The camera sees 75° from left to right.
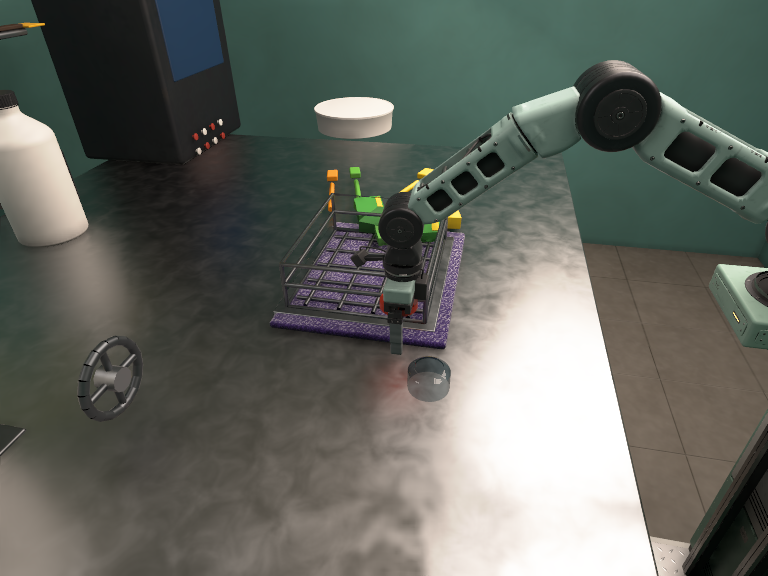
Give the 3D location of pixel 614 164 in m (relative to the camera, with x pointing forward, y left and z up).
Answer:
(2.881, -1.318, 0.706)

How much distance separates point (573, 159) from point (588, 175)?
13.5cm

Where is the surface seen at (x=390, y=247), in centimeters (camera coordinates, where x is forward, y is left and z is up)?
(82.7, -1.1, 6.6)

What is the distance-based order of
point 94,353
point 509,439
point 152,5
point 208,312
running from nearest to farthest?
point 94,353, point 509,439, point 208,312, point 152,5

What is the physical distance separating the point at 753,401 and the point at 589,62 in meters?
1.790

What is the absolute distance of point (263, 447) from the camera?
803 mm

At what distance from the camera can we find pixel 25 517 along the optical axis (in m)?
0.708

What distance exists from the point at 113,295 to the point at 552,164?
58.17 inches

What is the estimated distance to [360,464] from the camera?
0.774 metres

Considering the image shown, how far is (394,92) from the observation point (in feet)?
9.575

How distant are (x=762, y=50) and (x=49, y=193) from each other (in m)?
3.070

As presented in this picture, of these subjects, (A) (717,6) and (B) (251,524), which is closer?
(B) (251,524)

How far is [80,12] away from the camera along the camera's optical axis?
1624 mm

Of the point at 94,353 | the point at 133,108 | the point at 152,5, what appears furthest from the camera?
the point at 133,108

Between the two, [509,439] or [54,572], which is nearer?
[54,572]

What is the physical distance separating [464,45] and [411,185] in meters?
1.509

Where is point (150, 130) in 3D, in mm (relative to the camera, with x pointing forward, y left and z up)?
(1806, 837, 565)

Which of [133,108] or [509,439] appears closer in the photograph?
[509,439]

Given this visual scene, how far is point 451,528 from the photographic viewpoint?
68.7 cm

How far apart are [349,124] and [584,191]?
1633 mm

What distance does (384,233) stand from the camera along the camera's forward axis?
80.4 centimetres

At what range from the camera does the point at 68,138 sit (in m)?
2.773

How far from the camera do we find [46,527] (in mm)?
696
